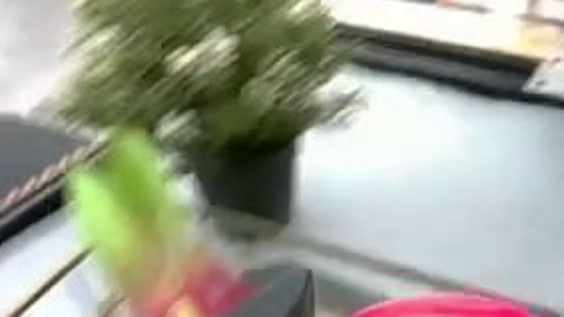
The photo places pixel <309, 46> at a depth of 387 mm.
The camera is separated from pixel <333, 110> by 396 mm.
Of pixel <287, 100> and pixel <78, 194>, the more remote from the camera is pixel <287, 100>.
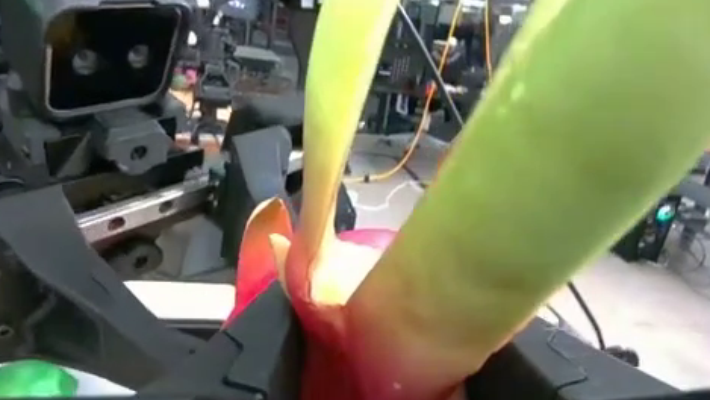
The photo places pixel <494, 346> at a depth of 67 mm.
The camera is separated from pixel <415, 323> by 64 mm.
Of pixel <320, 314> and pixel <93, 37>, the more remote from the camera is pixel <93, 37>.
